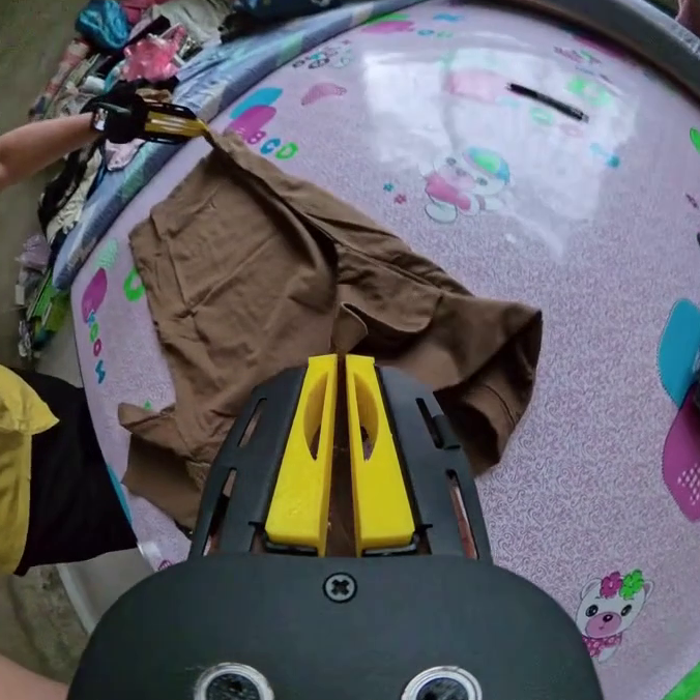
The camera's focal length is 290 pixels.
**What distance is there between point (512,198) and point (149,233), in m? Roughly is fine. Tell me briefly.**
Straight-line distance, point (512,198) to point (149,233): 0.72 meters.

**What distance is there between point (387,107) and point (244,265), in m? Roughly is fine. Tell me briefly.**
Straight-line distance, point (387,107) to point (244,265): 0.40 meters.

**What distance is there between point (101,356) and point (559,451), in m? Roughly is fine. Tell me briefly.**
Straight-line distance, point (101,356) to point (559,451): 0.84 meters.

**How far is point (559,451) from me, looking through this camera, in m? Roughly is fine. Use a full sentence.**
Seen from the camera, point (559,451) lies at a depth of 0.25 meters.

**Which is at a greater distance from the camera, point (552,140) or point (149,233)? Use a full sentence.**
Comparing how far point (552,140) and point (149,233) are from the camera, the farther is point (149,233).

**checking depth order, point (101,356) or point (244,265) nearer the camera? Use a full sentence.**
Between point (101,356) and point (244,265), the one closer to the camera is point (244,265).

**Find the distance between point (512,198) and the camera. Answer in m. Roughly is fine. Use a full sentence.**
Point (512,198) is at a depth of 0.33 meters.

